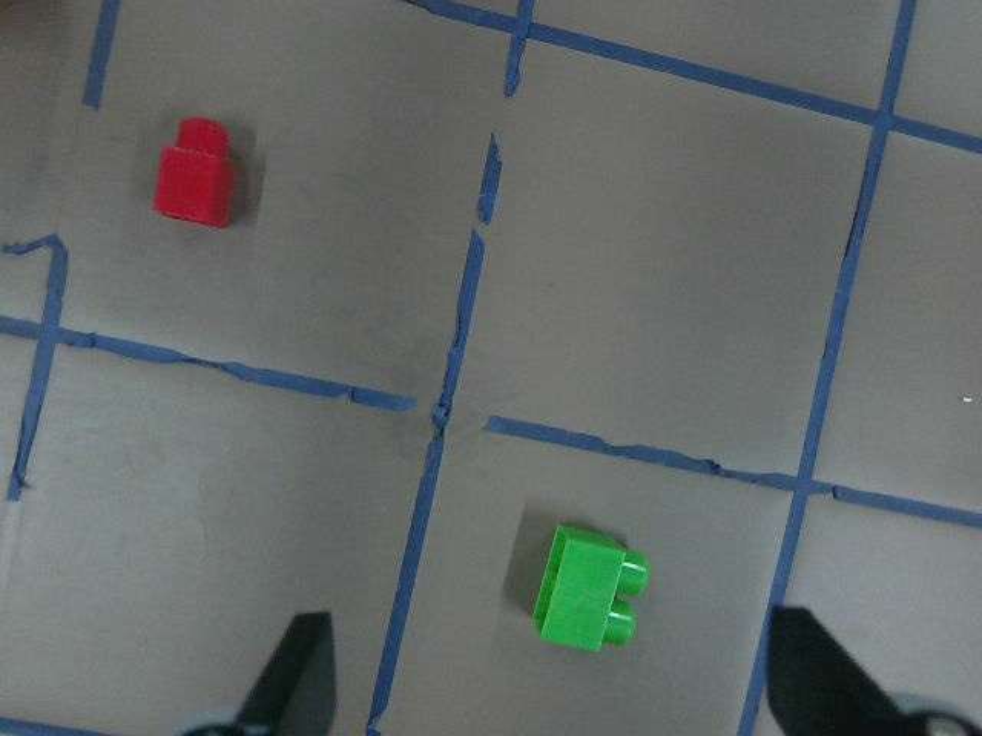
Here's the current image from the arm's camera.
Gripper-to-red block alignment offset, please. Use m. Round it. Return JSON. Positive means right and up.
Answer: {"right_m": -0.18, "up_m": 0.14}
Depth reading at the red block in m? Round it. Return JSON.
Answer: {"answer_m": 0.39}
